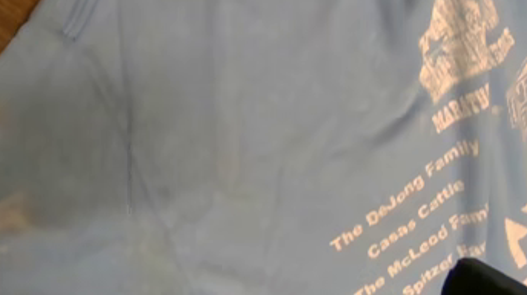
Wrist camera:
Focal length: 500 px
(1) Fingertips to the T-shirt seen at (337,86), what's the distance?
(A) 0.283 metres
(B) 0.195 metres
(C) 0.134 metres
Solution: (B) 0.195 metres
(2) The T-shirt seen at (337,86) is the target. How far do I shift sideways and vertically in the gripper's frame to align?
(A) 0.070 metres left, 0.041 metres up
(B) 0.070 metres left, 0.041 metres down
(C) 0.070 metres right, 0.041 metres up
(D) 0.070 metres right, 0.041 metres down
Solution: (D) 0.070 metres right, 0.041 metres down
